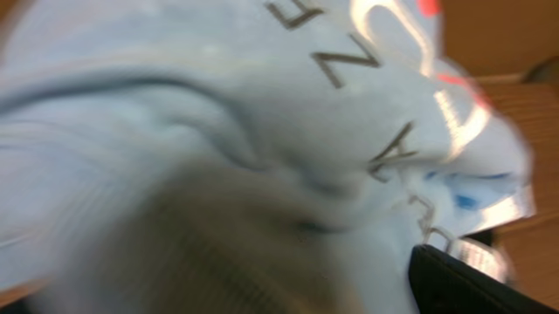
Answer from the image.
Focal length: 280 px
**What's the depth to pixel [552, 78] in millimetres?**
364 mm.

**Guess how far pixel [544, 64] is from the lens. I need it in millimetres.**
352 mm.

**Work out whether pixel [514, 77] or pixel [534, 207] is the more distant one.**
Pixel [514, 77].

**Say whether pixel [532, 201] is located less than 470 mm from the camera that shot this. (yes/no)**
Yes.

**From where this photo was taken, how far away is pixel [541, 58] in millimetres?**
341 mm.

